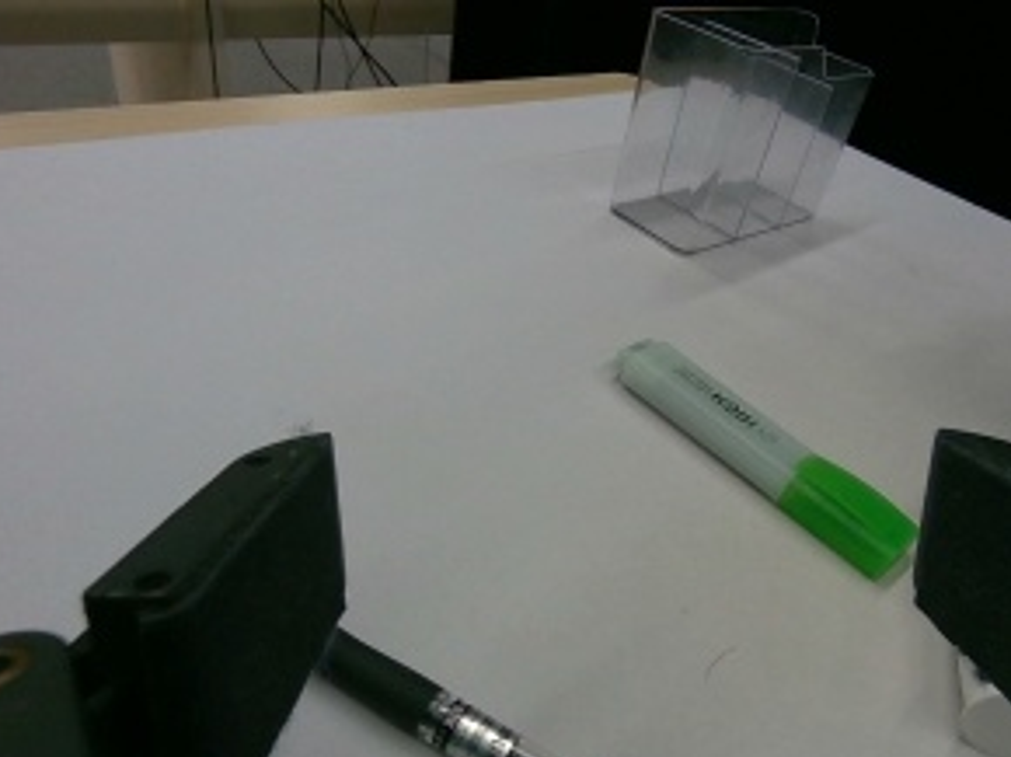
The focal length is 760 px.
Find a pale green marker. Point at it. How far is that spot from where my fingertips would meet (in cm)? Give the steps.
Where the fingertips would meet: pixel (635, 469), depth ≈ 11.4 cm
Pale green marker: pixel (824, 497), depth ≈ 24.2 cm
Forward = object depth − fingertip depth = 24.2 − 11.4 = 12.8 cm
Right of the fingertips ≈ 7.1 cm
Down from the fingertips ≈ 1.7 cm
Straight-line distance = √(forward² + right² + down²) = √(12.8² + 7.1² + 1.7²) = 14.7 cm
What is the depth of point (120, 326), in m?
0.262
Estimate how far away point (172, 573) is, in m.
0.064
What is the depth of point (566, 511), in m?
0.234
